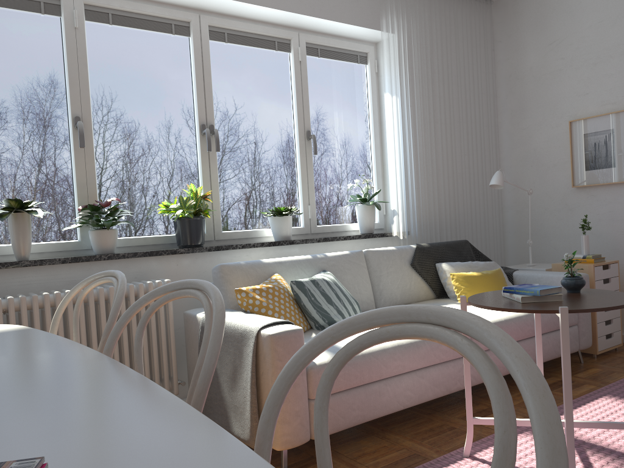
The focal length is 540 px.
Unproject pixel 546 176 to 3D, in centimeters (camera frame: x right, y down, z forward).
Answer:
(195, -56, 449)

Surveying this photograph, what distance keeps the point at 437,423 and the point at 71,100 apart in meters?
2.61

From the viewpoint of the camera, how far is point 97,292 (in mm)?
2692

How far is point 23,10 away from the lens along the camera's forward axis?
2903 millimetres

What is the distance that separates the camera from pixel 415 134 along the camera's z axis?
13.6 ft

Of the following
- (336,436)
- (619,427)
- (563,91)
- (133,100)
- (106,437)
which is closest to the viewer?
(106,437)

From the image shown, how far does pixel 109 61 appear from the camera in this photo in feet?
10.4

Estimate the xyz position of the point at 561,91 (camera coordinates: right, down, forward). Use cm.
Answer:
(200, -122, 434)

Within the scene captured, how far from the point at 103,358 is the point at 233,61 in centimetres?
292

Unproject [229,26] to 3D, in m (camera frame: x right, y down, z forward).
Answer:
(-0.55, -1.44, 3.58)

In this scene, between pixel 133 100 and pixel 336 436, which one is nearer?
pixel 336 436

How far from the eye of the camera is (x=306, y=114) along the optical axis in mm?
3916

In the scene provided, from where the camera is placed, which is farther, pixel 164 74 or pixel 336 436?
pixel 164 74

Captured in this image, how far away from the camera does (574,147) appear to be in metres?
4.24

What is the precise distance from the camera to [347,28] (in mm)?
3949

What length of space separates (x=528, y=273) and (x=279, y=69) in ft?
7.42

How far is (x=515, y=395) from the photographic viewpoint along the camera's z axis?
3034 millimetres

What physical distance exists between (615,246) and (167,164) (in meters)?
3.31

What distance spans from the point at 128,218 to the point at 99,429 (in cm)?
270

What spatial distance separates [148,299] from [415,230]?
3.17 metres

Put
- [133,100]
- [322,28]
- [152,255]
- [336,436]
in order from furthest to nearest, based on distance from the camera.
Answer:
[322,28] → [133,100] → [152,255] → [336,436]

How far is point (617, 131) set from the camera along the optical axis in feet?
13.0

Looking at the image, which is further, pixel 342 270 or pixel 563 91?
pixel 563 91
